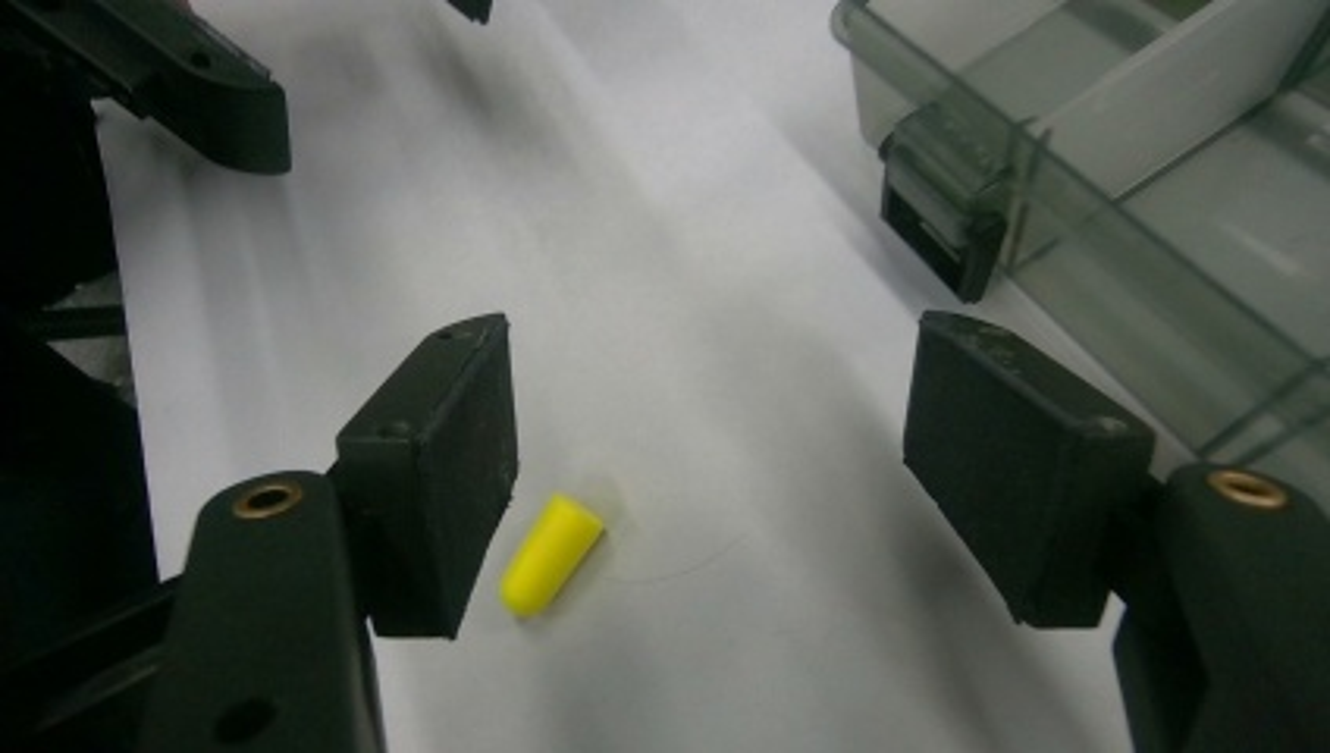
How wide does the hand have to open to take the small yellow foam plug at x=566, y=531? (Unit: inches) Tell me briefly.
Best guess: 0.4 inches.
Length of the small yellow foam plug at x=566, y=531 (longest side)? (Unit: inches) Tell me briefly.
Maybe 0.9 inches.
